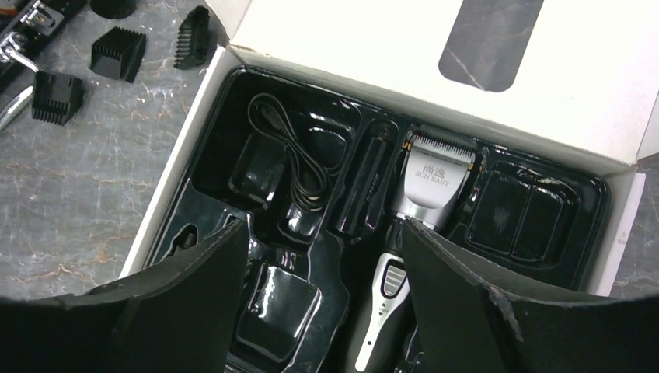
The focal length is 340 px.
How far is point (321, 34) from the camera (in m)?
0.224
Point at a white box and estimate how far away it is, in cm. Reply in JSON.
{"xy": [360, 47], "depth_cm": 21.8}
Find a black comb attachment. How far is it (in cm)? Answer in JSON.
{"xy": [120, 47], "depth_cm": 32.0}
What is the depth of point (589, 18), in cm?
19.4
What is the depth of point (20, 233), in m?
0.332
